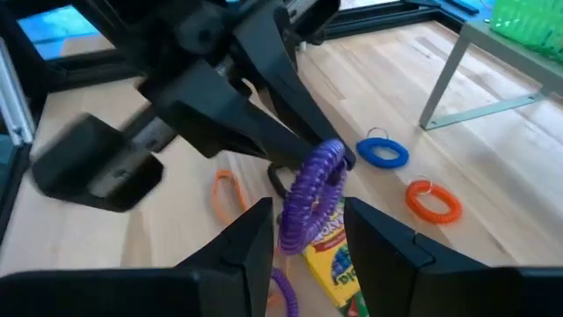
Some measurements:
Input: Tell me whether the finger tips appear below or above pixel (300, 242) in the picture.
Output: above
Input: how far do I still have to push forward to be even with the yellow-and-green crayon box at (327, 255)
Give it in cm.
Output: about 11.0 centimeters
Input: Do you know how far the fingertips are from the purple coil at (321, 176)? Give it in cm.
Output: about 1.4 centimeters
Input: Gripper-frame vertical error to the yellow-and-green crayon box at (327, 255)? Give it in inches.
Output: down: 4.6 inches
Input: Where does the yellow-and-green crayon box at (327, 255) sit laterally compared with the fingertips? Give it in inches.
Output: right: 1.0 inches
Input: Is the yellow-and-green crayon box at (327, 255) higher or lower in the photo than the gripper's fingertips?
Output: lower
